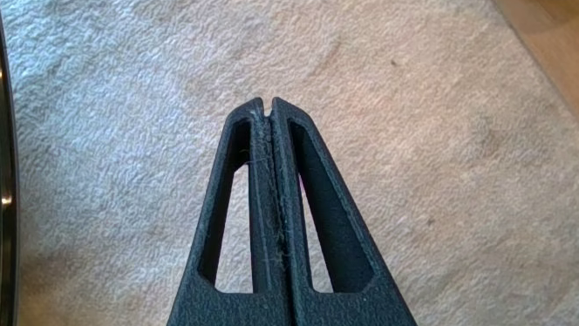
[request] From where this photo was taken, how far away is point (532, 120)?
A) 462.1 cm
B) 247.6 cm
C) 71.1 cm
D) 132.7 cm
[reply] C
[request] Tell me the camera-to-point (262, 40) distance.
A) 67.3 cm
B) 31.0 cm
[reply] A
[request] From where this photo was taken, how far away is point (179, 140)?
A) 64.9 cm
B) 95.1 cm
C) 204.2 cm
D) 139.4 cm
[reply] A
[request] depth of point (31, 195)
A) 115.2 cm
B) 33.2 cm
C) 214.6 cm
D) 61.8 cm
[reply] D
